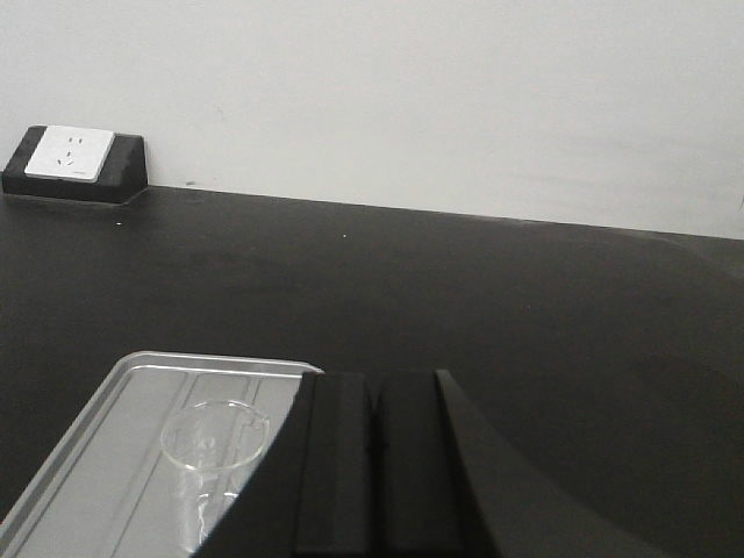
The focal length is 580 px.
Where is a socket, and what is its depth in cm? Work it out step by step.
Position in the image: (71, 154)
Edges: (35, 150), (105, 157)
Apparent size = sqrt((105 - 35)^2 + (157 - 150)^2) = 70 px
True size ≈ 8.8 cm
Distance from the camera = focal length * true size / apparent size = 580 * 8.8 / 70 = 72.9 cm
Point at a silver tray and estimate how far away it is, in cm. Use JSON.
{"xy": [94, 502], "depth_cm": 30.3}
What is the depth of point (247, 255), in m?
0.619
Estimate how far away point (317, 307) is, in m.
0.528
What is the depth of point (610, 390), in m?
0.451
